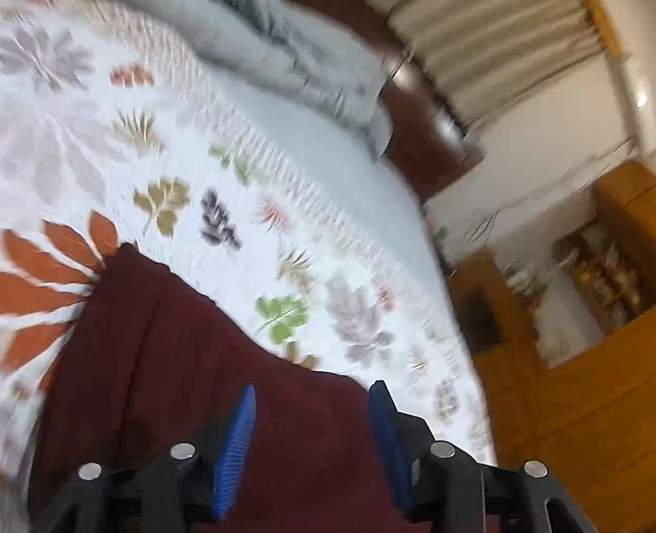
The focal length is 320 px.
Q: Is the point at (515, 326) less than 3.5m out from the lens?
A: Yes.
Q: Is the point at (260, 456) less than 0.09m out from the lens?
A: No.
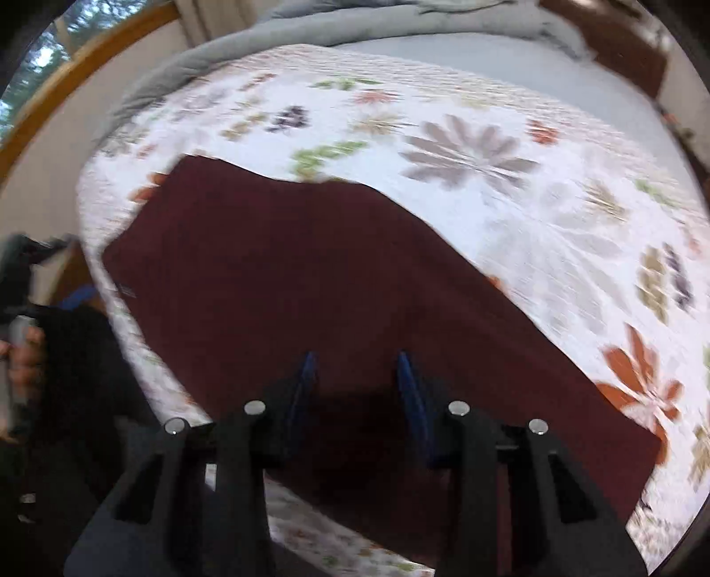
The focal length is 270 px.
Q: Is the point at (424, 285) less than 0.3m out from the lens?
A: Yes.
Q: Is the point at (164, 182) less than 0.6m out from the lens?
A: Yes.
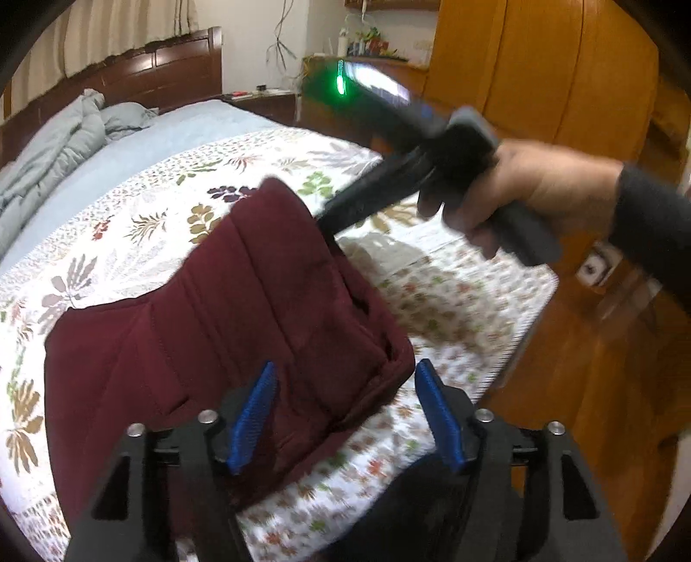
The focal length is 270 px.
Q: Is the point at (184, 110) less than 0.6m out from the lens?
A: No.
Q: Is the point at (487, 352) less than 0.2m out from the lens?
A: No.
